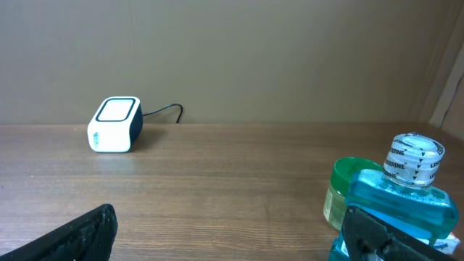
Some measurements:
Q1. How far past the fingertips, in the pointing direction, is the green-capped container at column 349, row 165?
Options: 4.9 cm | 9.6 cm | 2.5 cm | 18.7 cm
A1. 18.7 cm

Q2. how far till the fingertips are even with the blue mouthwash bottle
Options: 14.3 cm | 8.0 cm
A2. 8.0 cm

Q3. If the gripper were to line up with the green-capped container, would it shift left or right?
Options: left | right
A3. right

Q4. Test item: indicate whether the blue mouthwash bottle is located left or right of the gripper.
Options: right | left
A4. right

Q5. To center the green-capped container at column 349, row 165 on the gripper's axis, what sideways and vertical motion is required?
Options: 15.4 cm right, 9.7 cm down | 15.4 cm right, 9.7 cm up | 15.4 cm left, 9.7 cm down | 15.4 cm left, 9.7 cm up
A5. 15.4 cm right, 9.7 cm down

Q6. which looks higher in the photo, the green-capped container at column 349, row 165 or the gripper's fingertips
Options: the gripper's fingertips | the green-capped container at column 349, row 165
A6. the green-capped container at column 349, row 165

